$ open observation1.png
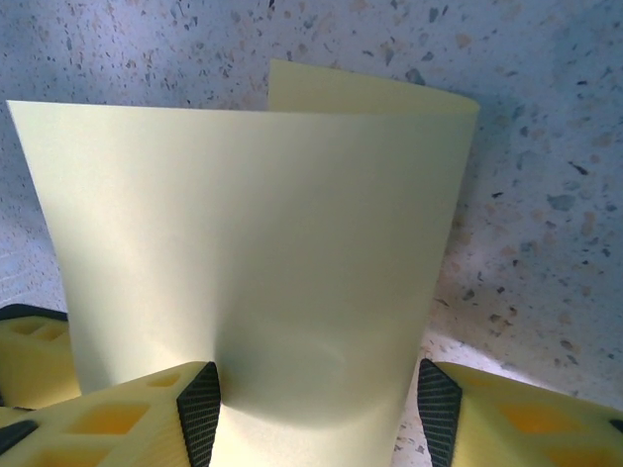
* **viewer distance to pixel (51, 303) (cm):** 29.2
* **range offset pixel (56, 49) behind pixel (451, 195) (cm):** 8.7
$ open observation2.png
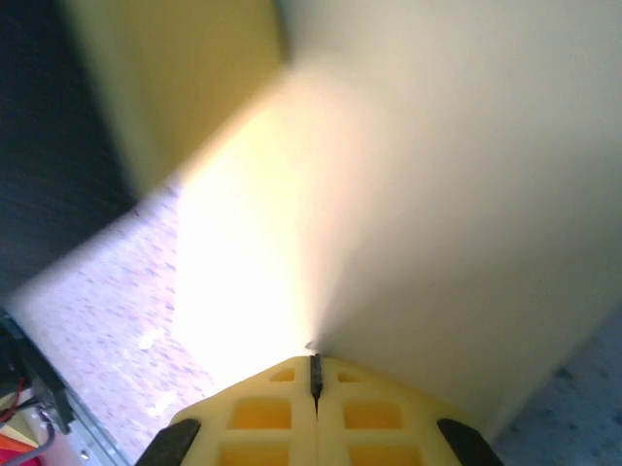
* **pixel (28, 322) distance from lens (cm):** 33.4
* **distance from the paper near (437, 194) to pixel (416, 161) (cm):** 0.6
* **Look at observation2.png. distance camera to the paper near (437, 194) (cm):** 6.2
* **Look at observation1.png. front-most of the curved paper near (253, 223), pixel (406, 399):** curved paper near (253, 223)
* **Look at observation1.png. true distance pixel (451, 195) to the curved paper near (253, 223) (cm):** 4.2
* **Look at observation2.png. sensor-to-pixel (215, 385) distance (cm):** 13.7
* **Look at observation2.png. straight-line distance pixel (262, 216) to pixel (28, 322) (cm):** 35.2
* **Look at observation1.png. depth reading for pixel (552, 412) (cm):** 6.6
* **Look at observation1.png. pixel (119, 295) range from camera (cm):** 10.5
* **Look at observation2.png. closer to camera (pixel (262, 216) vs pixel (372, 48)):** pixel (372, 48)
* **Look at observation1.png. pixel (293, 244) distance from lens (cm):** 8.0
